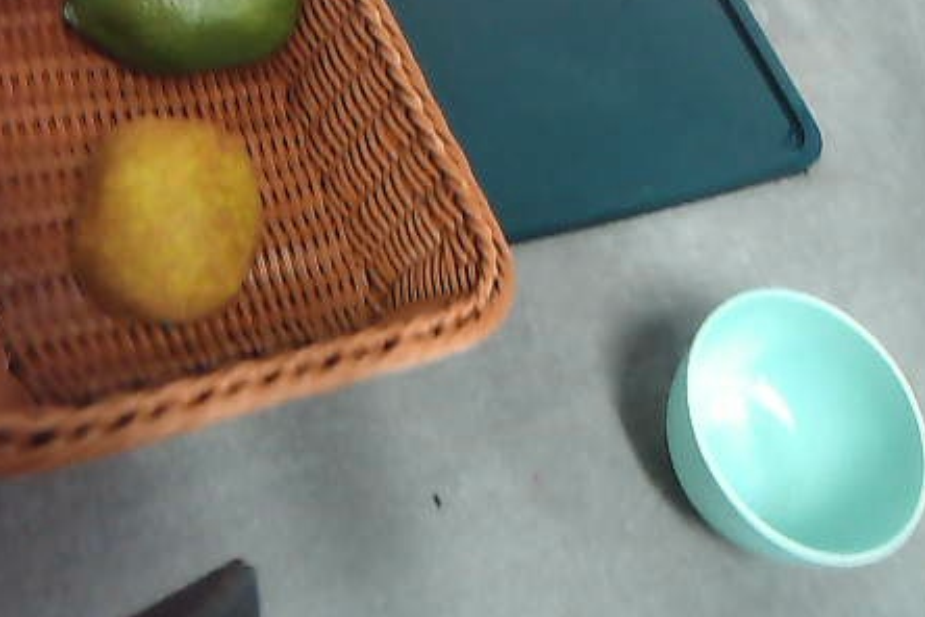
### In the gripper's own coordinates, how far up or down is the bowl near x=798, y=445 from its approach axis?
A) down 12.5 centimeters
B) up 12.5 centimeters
A

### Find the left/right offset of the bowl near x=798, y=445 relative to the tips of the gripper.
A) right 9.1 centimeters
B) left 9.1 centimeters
A

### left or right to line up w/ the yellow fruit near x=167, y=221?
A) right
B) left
B

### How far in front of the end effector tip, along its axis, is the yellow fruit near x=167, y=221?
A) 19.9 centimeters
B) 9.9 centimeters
A

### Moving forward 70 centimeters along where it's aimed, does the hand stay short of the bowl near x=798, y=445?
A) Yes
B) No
B

